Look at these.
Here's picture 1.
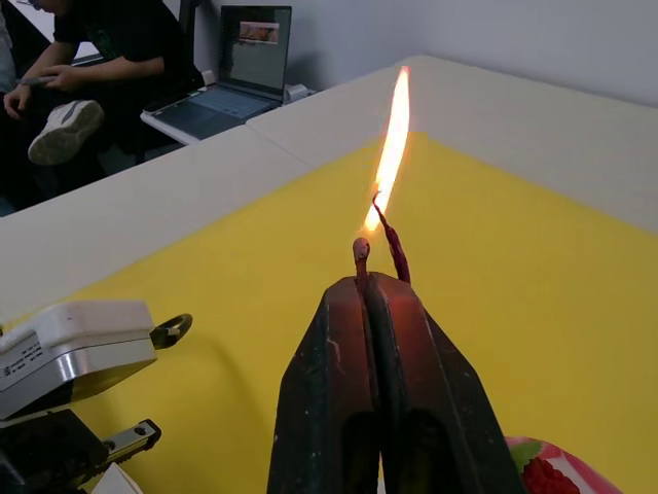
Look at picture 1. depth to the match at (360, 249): 0.116 meters
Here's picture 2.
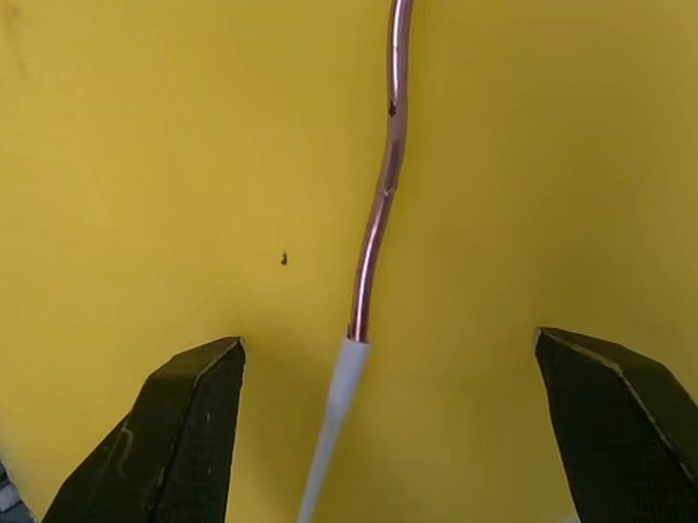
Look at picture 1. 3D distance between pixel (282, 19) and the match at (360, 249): 1.117 meters
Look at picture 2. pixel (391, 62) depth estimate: 0.093 meters
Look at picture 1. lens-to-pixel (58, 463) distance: 0.151 meters
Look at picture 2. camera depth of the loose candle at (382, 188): 0.097 meters
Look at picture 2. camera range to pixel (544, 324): 0.104 meters
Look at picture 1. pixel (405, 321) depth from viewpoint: 0.072 meters
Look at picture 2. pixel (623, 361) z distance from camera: 0.080 meters
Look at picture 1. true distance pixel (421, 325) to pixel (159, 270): 0.345 meters
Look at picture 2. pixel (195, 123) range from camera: 0.096 meters
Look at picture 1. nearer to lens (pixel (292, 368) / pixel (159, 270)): Pixel (292, 368)
